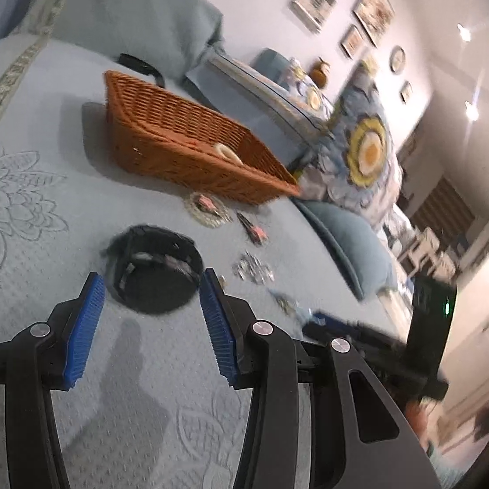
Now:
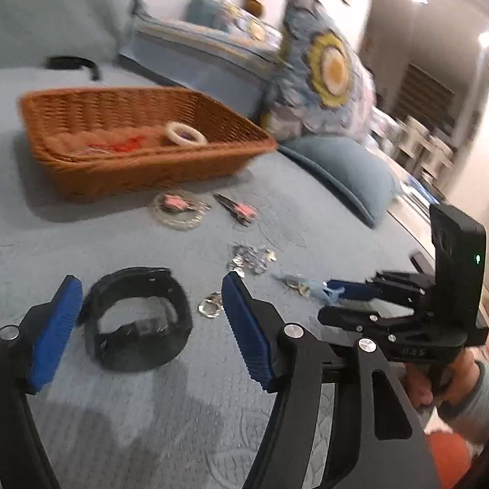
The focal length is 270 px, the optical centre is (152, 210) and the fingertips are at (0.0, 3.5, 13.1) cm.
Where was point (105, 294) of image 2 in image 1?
[138, 236]
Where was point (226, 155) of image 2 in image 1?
[259, 181]
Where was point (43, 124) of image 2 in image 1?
[121, 97]
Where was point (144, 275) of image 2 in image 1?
[171, 238]
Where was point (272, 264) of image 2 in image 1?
[270, 281]
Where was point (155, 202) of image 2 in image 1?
[191, 196]
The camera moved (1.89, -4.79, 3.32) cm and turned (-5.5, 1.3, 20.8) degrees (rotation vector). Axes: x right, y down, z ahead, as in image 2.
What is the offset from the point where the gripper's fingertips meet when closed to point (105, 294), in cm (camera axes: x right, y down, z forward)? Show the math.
Same point in image 1: (138, 236)
Lens distortion: small
With the camera's turn undone = (138, 236) rotated by (5.5, -1.3, -20.8) degrees = (138, 215)
Disparity in y = 215 - 294 = -79 px
Pixels from centre = 215 - 210 = 5 px
Depth = (focal length · move down - pixels from centre · move ahead) / disparity = (270 · (-4.79) - 5 · 3.32) / (-79) = (-1293.3 - 16.6) / (-79) = -1309.9 / (-79) = 16.6 cm
Right of the camera ≈ -3.0 cm
Down from the camera ≈ 5.4 cm
From the fingertips = (right, down, depth) - fingertips = (-3.0, 5.4, 16.6) - (0.0, 3.5, 13.1) = (-3.0, 1.9, 3.5) cm
Between the fingers? no
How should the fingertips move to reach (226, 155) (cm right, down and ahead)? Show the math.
Same point in image 1: (259, 181)
Lens distortion: too large to triangulate
Estimated depth ≈ 26.0 cm
Right of the camera ≈ 7.4 cm
Down from the camera ≈ -5.5 cm
From the fingertips = (right, down, depth) - fingertips = (7.4, -5.5, 26.0) - (0.0, 3.5, 13.1) = (7.4, -9.0, 12.9) cm
Between the fingers? no
